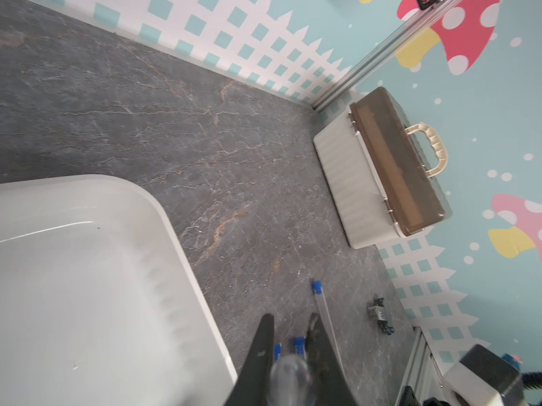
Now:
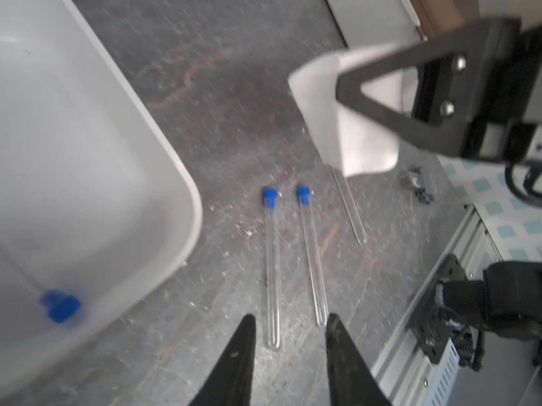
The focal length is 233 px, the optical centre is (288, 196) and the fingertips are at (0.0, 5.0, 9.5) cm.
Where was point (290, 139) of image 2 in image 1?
[289, 284]
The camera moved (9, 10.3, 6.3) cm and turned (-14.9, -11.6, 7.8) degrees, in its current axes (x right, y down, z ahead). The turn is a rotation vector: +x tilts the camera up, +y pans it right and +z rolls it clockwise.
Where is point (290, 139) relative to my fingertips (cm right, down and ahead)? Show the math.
In image 1: (289, 284)
Lens distortion: small, but non-square pixels can throw off triangulation
Estimated depth ≈ 33.3 cm
Right of the camera ≈ 0.2 cm
Down from the camera ≈ -7.7 cm
Offset = (right, down, depth) - fingertips = (0.2, -7.7, 33.3) - (0.0, 5.0, 9.5) = (0.2, -12.7, 23.8) cm
Would the fingertips close on that exact spot? no
